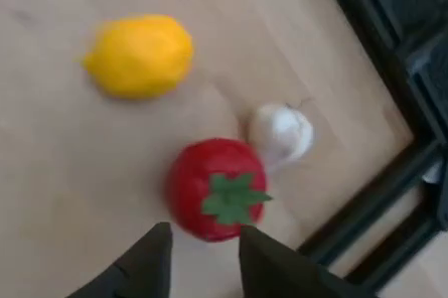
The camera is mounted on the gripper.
How deep is the red fruit at (x=214, y=188) relative to the fingertips, in the gripper's pointing direction?
7.8 centimeters
Across and up/down, how far is the yellow lemon at (x=139, y=58) from where the TCP is pointing?
left 3.3 centimeters, up 5.5 centimeters
What left/right and up/down correction puts the garlic bulb at (x=280, y=128) dead ahead of the jaws?
right 5.7 centimeters, up 1.2 centimeters
Which side of the fingers is the red fruit at (x=214, y=188) on, and how far over?
right 1.0 centimeters
With 5 centimeters more along my pointing direction, would I still be short of the garlic bulb at (x=280, y=128)? Write 1 for yes and 0 for no.
1
